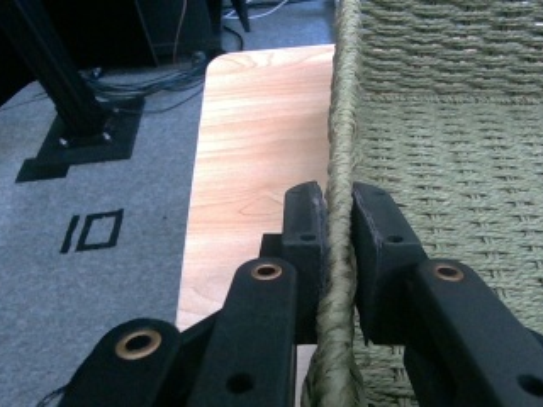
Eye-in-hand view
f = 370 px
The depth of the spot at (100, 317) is 842 mm.
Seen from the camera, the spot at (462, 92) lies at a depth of 269 mm.
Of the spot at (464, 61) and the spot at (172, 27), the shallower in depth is the spot at (464, 61).
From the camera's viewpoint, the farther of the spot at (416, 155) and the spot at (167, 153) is the spot at (167, 153).
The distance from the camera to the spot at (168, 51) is 1232 mm.
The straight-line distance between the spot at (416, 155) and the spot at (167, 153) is 1010 mm.
